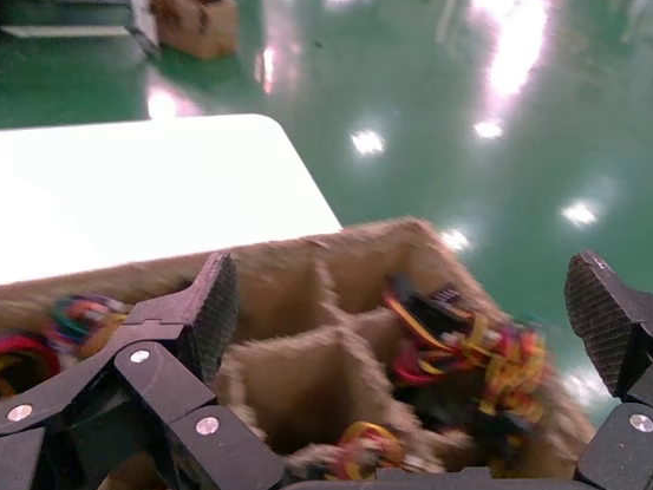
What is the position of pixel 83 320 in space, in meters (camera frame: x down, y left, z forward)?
(0.048, 0.154, 0.340)

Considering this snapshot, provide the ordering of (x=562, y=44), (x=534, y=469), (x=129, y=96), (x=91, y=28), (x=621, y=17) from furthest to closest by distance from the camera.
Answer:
(x=621, y=17)
(x=562, y=44)
(x=91, y=28)
(x=129, y=96)
(x=534, y=469)

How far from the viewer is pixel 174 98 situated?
99.05 inches

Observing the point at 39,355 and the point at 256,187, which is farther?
the point at 256,187

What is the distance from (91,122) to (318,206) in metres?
1.761

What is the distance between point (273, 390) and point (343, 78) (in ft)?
8.996

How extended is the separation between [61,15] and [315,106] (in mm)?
1637

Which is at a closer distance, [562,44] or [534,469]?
[534,469]

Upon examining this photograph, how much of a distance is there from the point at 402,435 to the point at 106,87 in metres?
2.585

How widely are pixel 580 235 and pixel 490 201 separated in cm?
40.5

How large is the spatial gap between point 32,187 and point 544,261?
1.739 m

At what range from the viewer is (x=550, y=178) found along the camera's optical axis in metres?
2.420

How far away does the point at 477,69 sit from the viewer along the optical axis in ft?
10.771

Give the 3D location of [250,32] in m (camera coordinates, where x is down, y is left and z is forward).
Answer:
(-1.321, 0.464, 3.219)

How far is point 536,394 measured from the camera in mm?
338

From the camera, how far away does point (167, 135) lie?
1.011 metres

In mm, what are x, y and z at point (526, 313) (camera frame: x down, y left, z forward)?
(240, -700, 1758)

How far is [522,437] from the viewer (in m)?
0.337

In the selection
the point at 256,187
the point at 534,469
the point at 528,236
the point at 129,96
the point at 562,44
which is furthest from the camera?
the point at 562,44

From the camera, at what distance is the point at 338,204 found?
6.793 feet

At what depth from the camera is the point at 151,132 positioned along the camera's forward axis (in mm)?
1008

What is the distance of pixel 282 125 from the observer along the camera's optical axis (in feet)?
8.079

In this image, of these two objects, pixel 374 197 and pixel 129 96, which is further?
pixel 129 96
